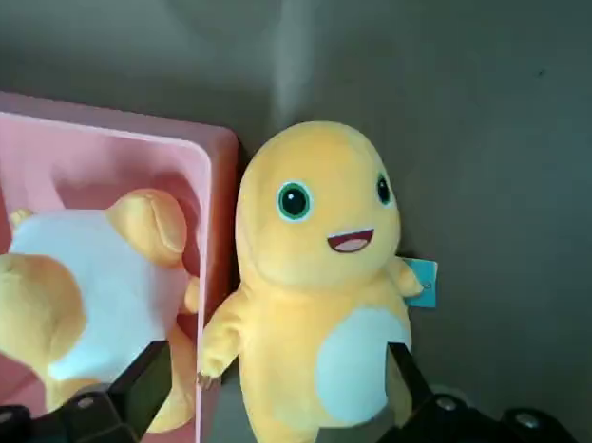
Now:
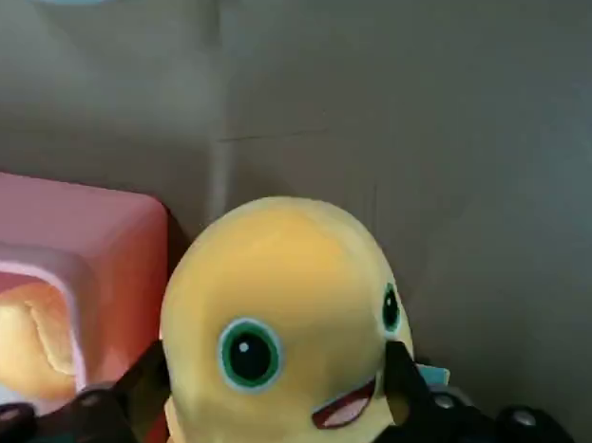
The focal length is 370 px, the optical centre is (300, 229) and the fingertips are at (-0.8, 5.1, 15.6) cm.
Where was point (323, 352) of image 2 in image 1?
[336, 202]
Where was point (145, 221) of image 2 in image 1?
[227, 140]
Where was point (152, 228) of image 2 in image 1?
[230, 146]
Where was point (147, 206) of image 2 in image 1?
[228, 132]
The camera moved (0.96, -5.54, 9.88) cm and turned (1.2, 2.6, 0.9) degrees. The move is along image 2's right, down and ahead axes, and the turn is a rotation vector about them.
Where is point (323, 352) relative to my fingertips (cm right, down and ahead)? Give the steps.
Same point in image 1: (336, 202)
Lens distortion: small
Without the rotation = (336, 202) rotated by (-1.2, -2.6, -0.9) degrees = (319, 209)
Shift in y = 209 - 352 = -143 px
Pixels from centre = 209 - 229 = -20 px
Depth = (focal length * move down - pixels from centre * move ahead) / shift = (370 * (-5.54) - (-20) * 9.88) / (-143) = (-2049.8 - (-197.6)) / (-143) = -1852.2 / (-143) = 13.0 cm
Right of the camera = (x - centre x) * depth / focal length = (323 - 300) * 13.0 / 370 = 0.8 cm
Down from the camera = (y - centre y) * depth / focal length = (352 - 229) * 13.0 / 370 = 4.3 cm
Offset = (right, down, depth) - fingertips = (0.8, 4.3, 13.0) - (-0.8, 5.1, 15.6) = (1.6, -0.8, -2.6) cm
If I closed now, would that point be between the fingertips? maybe
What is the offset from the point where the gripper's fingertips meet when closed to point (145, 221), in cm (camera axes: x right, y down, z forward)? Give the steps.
Same point in image 1: (227, 140)
Lens distortion: small
Without the rotation = (227, 140) rotated by (-1.2, -2.6, -0.9) degrees = (208, 149)
Shift in y = 149 - 221 = -72 px
Pixels from centre = 149 - 229 = -80 px
Depth = (focal length * move down - pixels from centre * move ahead) / shift = (370 * (-5.54) - (-80) * 9.88) / (-72) = (-2049.8 - (-790.4)) / (-72) = -1259.4 / (-72) = 17.5 cm
Right of the camera = (x - centre x) * depth / focal length = (145 - 300) * 17.5 / 370 = -7.3 cm
Down from the camera = (y - centre y) * depth / focal length = (221 - 229) * 17.5 / 370 = -0.4 cm
Offset = (right, down, depth) - fingertips = (-7.3, -0.4, 17.5) - (-0.8, 5.1, 15.6) = (-6.5, -5.5, 1.9) cm
If I closed now, would that point be between the fingertips? no
